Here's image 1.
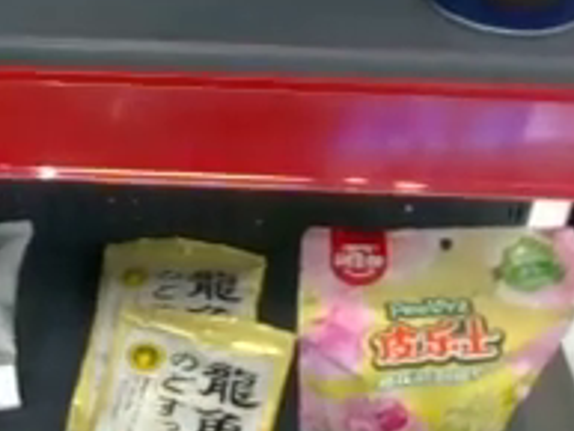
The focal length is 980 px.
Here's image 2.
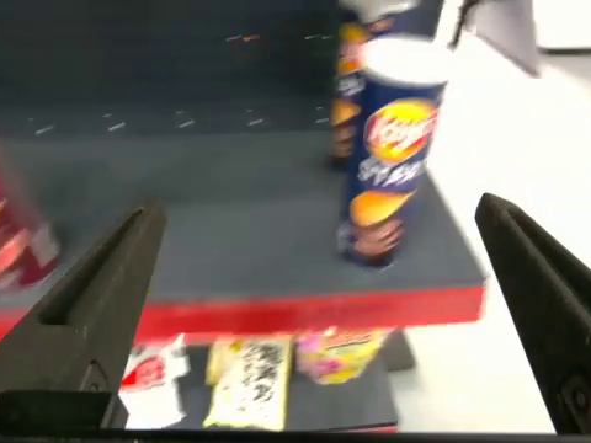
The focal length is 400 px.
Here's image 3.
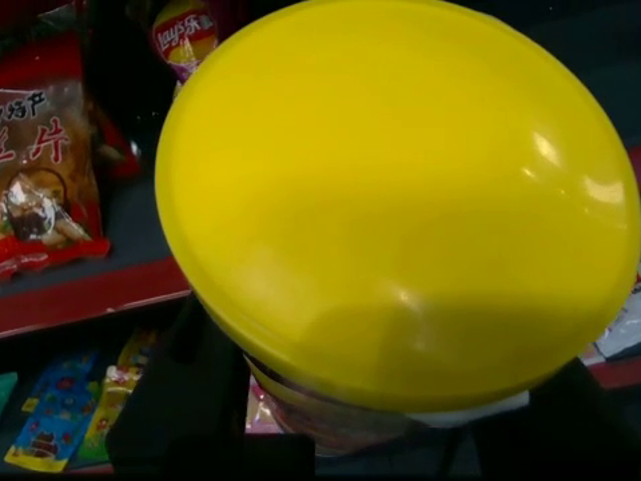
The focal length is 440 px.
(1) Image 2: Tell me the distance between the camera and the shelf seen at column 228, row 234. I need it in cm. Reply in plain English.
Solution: The camera sees the shelf seen at column 228, row 234 at a depth of 44.7 cm.
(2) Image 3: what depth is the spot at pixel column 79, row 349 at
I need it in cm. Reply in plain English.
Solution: By my estimate, the spot at pixel column 79, row 349 is 90.6 cm from the camera.
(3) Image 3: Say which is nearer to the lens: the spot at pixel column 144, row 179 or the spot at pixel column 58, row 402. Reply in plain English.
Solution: Between the spot at pixel column 58, row 402 and the spot at pixel column 144, row 179, the nearer to the camera turns out to be the spot at pixel column 144, row 179.
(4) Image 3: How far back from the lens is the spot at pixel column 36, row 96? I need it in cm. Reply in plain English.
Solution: The scene depth at the spot at pixel column 36, row 96 is 46.6 cm.
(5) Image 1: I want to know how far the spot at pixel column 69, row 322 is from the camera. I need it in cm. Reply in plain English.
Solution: The scene depth at the spot at pixel column 69, row 322 is 79.0 cm.
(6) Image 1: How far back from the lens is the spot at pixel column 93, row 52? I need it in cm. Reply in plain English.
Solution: The spot at pixel column 93, row 52 is at a depth of 34.2 cm.
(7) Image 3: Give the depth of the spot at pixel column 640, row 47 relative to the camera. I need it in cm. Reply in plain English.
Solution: From the lens, the spot at pixel column 640, row 47 is about 50.0 cm away.
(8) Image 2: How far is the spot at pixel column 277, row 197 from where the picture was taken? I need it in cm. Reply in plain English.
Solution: The spot at pixel column 277, row 197 appears at a camera distance of 49.6 cm.
